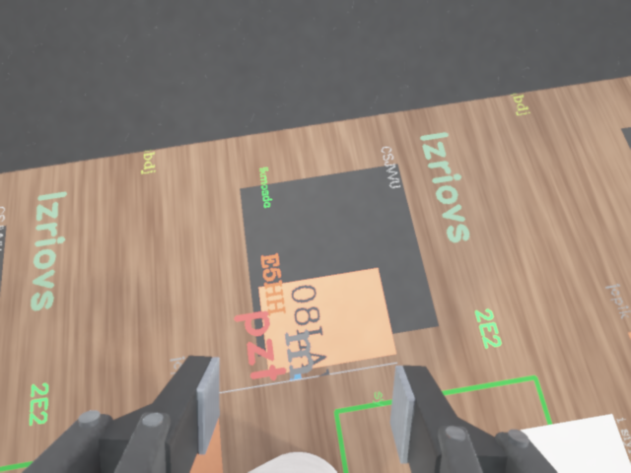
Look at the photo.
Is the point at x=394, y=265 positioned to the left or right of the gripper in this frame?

The point at x=394, y=265 is positioned to the gripper's right.

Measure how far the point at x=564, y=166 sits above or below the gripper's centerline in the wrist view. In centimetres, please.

To bring the jaws onto the point at x=564, y=166 vertically in the wrist view, the gripper should travel 6.7 centimeters up.

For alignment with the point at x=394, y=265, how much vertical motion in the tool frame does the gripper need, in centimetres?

The up/down offset of the point at x=394, y=265 from the tool axis, in the tool frame, is 1.2 centimeters up.

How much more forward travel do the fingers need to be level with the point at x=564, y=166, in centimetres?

Projected onto the approach axis, the distance from the fingertips to the point at x=564, y=166 comes to 13.4 centimeters.

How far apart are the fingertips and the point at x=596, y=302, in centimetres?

The point at x=596, y=302 sits 18.2 centimeters from the gripper's fingertips.

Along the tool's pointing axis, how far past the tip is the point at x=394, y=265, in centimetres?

The forward distance from the fingertips along the gripper's axis to the point at x=394, y=265 is 10.4 centimeters.

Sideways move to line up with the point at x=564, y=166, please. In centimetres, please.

Lining my fingers up with the point at x=564, y=166 takes a sideways move of 15.5 centimeters right.

